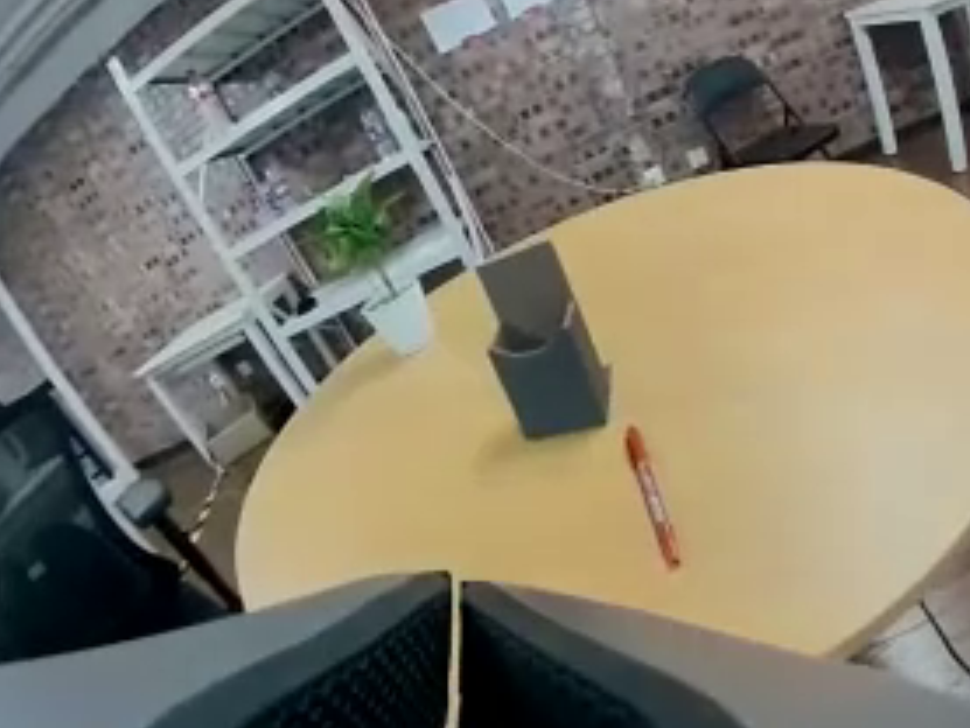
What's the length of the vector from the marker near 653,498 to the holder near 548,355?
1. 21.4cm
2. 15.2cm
2. 15.2cm
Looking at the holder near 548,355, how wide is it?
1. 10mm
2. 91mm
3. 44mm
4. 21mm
2. 91mm
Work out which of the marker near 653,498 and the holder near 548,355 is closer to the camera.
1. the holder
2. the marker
2. the marker
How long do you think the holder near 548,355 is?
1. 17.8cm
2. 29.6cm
1. 17.8cm
